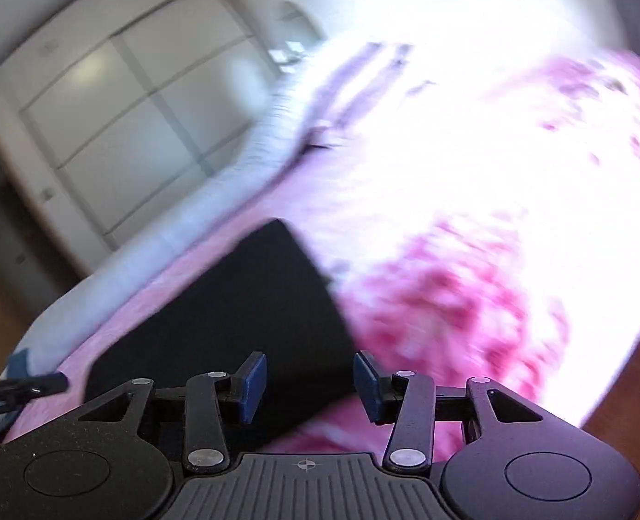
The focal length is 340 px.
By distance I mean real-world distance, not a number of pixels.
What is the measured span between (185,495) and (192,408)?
0.032m

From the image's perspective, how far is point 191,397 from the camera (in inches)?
3.17

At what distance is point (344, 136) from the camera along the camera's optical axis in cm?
94.9

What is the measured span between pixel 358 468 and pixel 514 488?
30 mm

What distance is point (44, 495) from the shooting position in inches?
1.31

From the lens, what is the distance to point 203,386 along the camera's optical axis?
87 millimetres

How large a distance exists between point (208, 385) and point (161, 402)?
0.014 m

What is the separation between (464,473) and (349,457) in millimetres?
22

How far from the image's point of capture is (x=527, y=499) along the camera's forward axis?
0.041 meters

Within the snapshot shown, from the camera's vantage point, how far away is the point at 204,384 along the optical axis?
8.8 cm

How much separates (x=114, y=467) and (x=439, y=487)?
0.059 m

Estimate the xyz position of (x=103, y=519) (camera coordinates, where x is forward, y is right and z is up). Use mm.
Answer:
(33, -32, -39)

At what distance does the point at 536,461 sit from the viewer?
49 millimetres

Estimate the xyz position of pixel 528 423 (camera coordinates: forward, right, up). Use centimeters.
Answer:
(6.2, 4.8, -3.6)

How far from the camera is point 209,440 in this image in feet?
0.203

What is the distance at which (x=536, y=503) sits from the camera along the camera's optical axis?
0.039m

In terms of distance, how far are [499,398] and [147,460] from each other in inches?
3.39

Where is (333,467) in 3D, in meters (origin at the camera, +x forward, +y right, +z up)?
(0.055, 0.003, -0.037)
